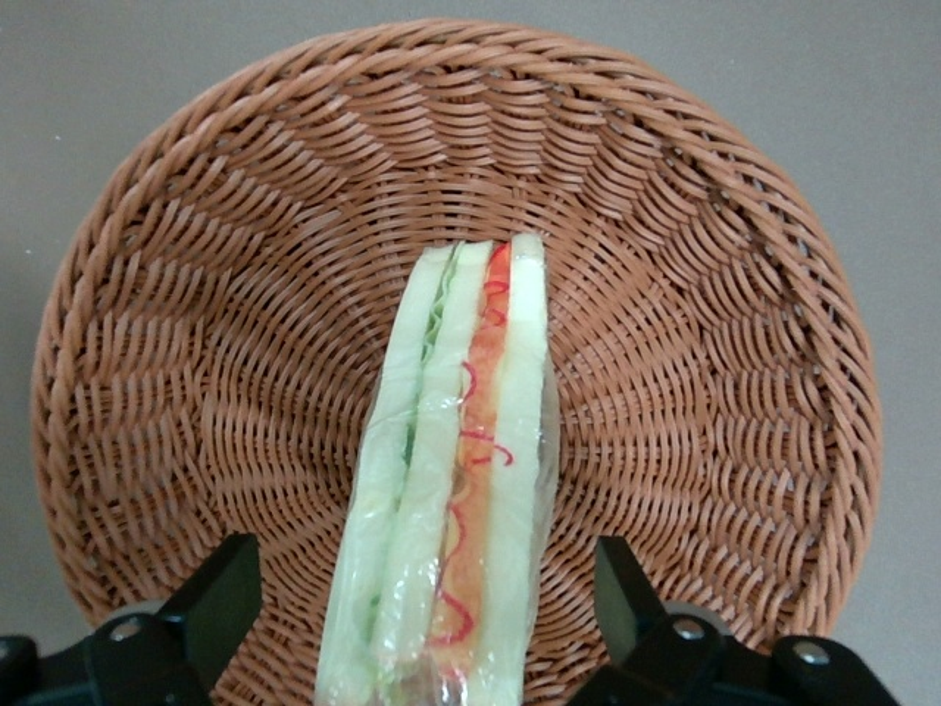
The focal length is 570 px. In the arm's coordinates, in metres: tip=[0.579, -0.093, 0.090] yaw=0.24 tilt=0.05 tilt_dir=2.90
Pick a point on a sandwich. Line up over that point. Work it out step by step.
Sandwich: pixel (458, 487)
Going straight down, the gripper lands at: (432, 543)
Gap right in the image ≈ 0.009 m
Gap up in the image ≈ 0.021 m
Image right, in the arm's axes = (cos(yaw), sin(yaw)) = (cos(0.24), sin(0.24)) = (0.971, 0.238)
Image up, in the arm's axes = (-sin(yaw), cos(yaw)) = (-0.238, 0.971)
Move = gap right × image right + gap up × image up = 0.009 × (0.971, 0.238) + 0.021 × (-0.238, 0.971) = (0.004, 0.023) m
Target = tip + move = (0.579, -0.093) + (0.004, 0.023) = (0.583, -0.070) m
Distance to move = √(0.004² + 0.023²) = 0.023 m
Lined up before moving (within 0.02 m)? 0.023 ≥ 0.02, so no
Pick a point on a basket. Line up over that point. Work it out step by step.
Basket: pixel (193, 294)
Going straight down, the gripper lands at: (432, 543)
Gap right in the image ≈ -0.100 m
Gap up in the image ≈ 0.071 m
Image right, in the arm's axes = (cos(yaw), sin(yaw)) = (cos(0.24), sin(0.24)) = (0.971, 0.238)
Image up, in the arm's axes = (-sin(yaw), cos(yaw)) = (-0.238, 0.971)
Move = gap right × image right + gap up × image up = -0.100 × (0.971, 0.238) + 0.071 × (-0.238, 0.971) = (-0.114, 0.045) m
Target = tip + move = (0.579, -0.093) + (-0.114, 0.045) = (0.465, -0.048) m
Distance to move = √((-0.114)² + 0.045²) = 0.123 m
Lined up before moving (within 0.02 m)? 0.123 ≥ 0.02, so no
